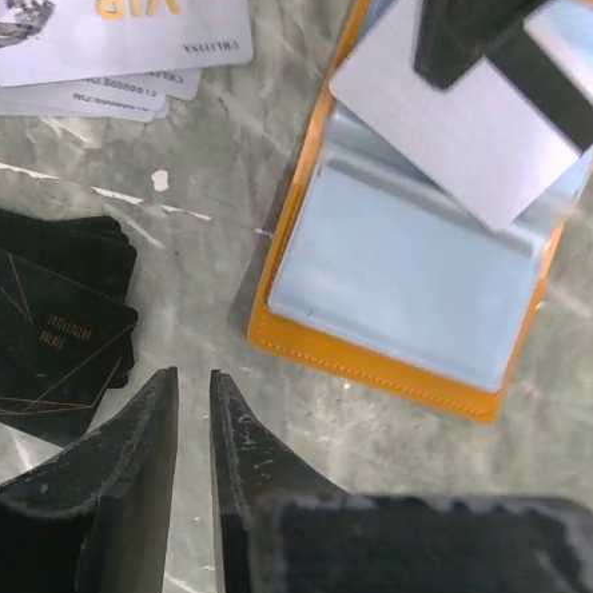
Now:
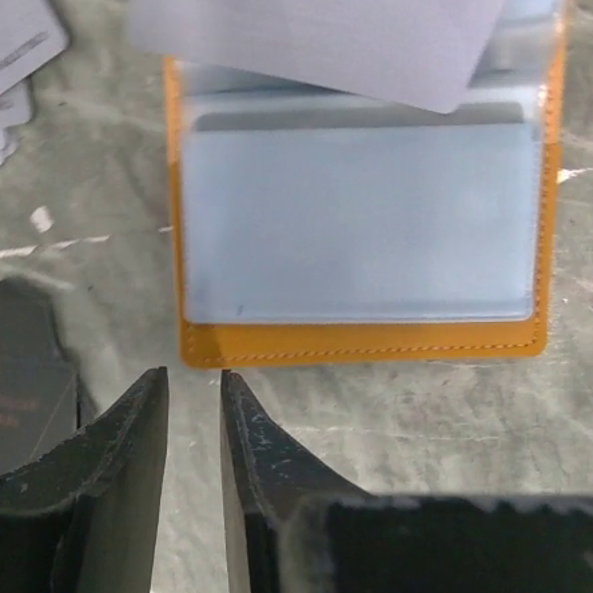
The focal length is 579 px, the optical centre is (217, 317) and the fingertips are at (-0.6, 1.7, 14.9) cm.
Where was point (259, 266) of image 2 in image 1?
[336, 285]
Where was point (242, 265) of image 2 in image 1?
[324, 279]
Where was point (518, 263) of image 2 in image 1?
[500, 352]
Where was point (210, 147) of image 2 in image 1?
[336, 184]
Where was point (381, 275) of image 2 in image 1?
[413, 325]
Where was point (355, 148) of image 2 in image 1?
[432, 229]
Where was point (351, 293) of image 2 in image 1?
[390, 331]
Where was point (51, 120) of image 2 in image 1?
[206, 108]
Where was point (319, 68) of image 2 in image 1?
[437, 165]
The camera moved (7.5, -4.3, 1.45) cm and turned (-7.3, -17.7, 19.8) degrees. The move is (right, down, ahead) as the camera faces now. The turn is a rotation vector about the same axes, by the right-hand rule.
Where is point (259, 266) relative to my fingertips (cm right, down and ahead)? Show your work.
In image 1: (336, 285)
Lens distortion: small
With the camera's turn undone = (336, 285) rotated by (7.3, 17.7, -19.8) degrees = (508, 125)
Disparity in x = 508 - 259 = 249 px
Pixels from centre = 508 - 217 = 291 px
Depth = (focal length · move right - pixels from centre · move ahead) / disparity = (579 · 7.5 - 291 · 1.45) / 249 = (4342.5 - 421.95) / 249 = 3920.55 / 249 = 15.7 cm
Right of the camera = (x - centre x) · depth / focal length = (259 - 217) · 15.7 / 579 = 1.1 cm
Down from the camera = (y - centre y) · depth / focal length = (266 - 317) · 15.7 / 579 = -1.4 cm
Offset = (right, down, depth) - fingertips = (1.1, -1.4, 15.7) - (-0.6, 1.7, 14.9) = (1.7, -3.1, 0.8) cm
Between the fingers? no
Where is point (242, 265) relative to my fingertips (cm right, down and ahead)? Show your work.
In image 1: (324, 279)
Lens distortion: small
With the camera's turn undone = (324, 279) rotated by (7.3, 17.7, -19.8) degrees = (491, 124)
Disparity in x = 491 - 242 = 249 px
Pixels from centre = 491 - 217 = 274 px
Depth = (focal length · move right - pixels from centre · move ahead) / disparity = (579 · 7.5 - 274 · 1.45) / 249 = (4342.5 - 397.3) / 249 = 3945.2 / 249 = 15.8 cm
Right of the camera = (x - centre x) · depth / focal length = (242 - 217) · 15.8 / 579 = 0.7 cm
Down from the camera = (y - centre y) · depth / focal length = (265 - 317) · 15.8 / 579 = -1.4 cm
Offset = (right, down, depth) - fingertips = (0.7, -1.4, 15.8) - (-0.6, 1.7, 14.9) = (1.3, -3.1, 0.9) cm
Between the fingers? no
